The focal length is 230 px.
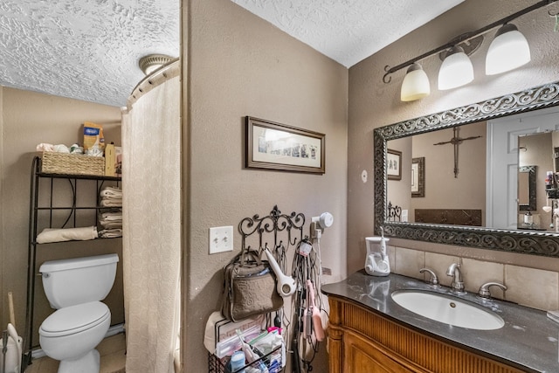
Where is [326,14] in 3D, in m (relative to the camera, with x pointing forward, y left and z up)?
(1.23, -0.25, 0.93)

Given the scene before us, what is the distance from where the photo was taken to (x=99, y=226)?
2.23 meters

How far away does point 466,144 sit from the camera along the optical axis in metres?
1.16

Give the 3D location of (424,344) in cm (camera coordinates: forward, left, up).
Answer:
(82, -52, -57)

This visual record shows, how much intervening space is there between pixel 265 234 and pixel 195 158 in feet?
1.80

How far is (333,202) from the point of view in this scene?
1.63 metres

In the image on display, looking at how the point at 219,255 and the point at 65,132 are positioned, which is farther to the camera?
the point at 65,132

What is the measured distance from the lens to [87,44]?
1.43m

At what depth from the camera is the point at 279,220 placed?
1327mm

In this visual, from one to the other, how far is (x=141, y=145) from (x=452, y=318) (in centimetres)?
191

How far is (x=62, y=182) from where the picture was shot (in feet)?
6.97

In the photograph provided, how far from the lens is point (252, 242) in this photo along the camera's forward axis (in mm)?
1220

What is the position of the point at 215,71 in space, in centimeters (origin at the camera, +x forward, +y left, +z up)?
(109, 31, 55)

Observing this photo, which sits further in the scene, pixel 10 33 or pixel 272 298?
pixel 10 33

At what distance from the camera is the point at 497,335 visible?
761mm

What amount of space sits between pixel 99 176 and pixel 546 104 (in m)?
2.96

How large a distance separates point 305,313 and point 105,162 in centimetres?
213

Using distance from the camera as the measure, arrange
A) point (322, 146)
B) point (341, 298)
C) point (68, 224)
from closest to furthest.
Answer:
1. point (341, 298)
2. point (322, 146)
3. point (68, 224)

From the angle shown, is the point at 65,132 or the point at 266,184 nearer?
the point at 266,184

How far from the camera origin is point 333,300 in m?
1.15

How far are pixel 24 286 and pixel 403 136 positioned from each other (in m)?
3.26

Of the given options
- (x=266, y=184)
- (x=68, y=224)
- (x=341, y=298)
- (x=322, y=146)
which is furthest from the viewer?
(x=68, y=224)

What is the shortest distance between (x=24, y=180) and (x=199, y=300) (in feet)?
7.21
